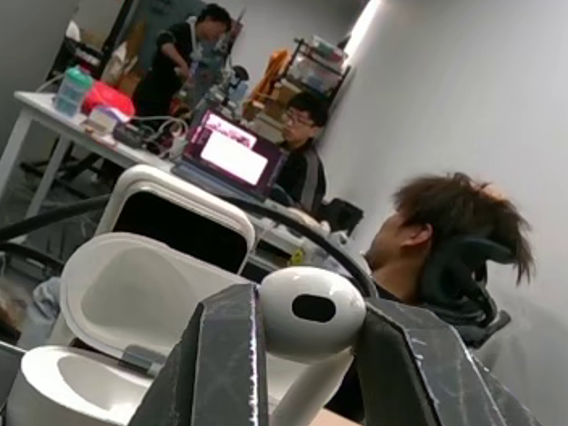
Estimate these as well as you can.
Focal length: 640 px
Is it the case that the point at (x=436, y=234) lies farther from the camera than the point at (x=110, y=139)? Yes or no?
Answer:
no
Which is nearer to us in this shot, the point at (x=452, y=218) or the point at (x=96, y=309)? Answer in a sentence.
Answer:
Of the point at (x=452, y=218) and the point at (x=96, y=309), the lower depth value goes to the point at (x=96, y=309).
Between the point at (x=110, y=139) and the point at (x=452, y=218), how far is it? Answer in a sentence.
Answer:
In the real scene, the point at (x=452, y=218) and the point at (x=110, y=139) are separated by 112 centimetres, point to point.
